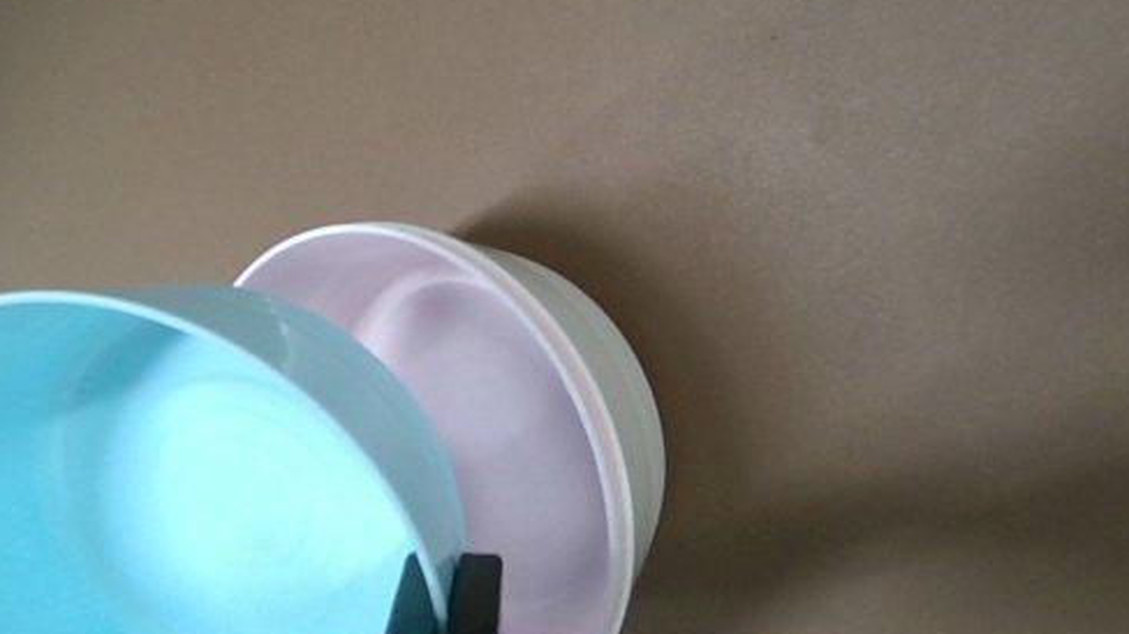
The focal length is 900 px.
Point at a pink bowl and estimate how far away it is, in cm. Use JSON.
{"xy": [500, 396], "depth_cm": 23.4}
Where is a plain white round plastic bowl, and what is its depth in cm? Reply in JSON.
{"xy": [618, 396], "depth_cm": 19.4}
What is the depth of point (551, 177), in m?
0.227
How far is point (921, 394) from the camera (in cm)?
18.6
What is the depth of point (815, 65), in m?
0.190
